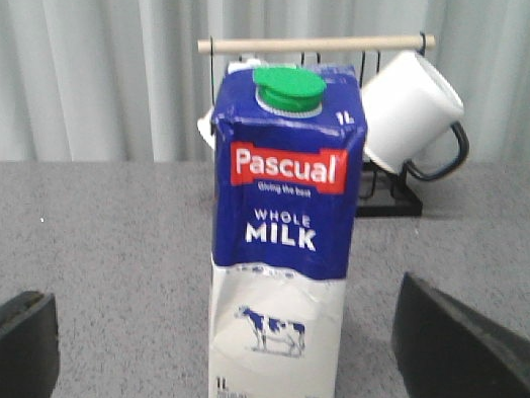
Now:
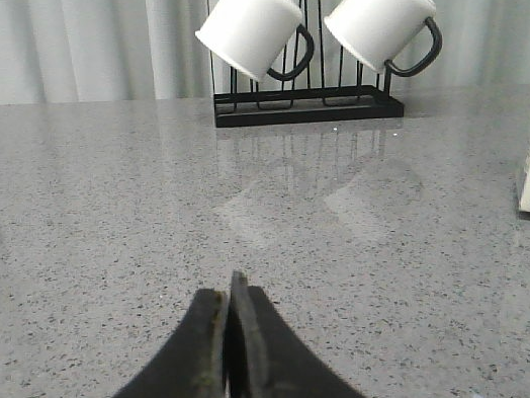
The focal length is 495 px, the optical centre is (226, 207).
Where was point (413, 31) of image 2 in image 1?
[436, 135]
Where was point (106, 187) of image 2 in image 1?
[93, 331]
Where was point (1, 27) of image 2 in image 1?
out of view
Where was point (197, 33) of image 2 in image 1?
[199, 127]
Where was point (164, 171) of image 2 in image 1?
[158, 302]
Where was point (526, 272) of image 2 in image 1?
out of view
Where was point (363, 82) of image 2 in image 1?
hidden
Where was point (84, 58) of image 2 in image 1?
[77, 117]
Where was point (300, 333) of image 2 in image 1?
out of view
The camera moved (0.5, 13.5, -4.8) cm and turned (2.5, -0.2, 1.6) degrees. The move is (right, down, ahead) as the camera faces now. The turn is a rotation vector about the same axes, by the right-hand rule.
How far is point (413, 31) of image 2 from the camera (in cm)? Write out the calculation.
Same point in image 1: (436, 135)
Lens distortion: small
Corrected for the turn = (436, 135) rotated by (-2.5, 0.2, -1.6) degrees = (435, 151)
Shift in y = 151 - 31 = 120 px
Pixels from centre = 151 - 207 = -56 px
Depth = (focal length * move down - pixels from centre * move ahead) / shift = (495 * 13.5 - (-56) * (-4.8)) / 120 = (6682.5 - 268.8) / 120 = 6413.7 / 120 = 53.4 cm
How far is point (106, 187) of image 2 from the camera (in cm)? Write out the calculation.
Same point in image 1: (93, 331)
Lens distortion: small
Corrected for the turn = (93, 331) rotated by (-2.5, 0.2, -1.6) degrees = (97, 358)
Shift in y = 358 - 187 = 171 px
Pixels from centre = 358 - 207 = 151 px
Depth = (focal length * move down - pixels from centre * move ahead) / shift = (495 * 13.5 - 151 * (-4.8)) / 171 = (6682.5 - (-724.8)) / 171 = 7407.3 / 171 = 43.3 cm
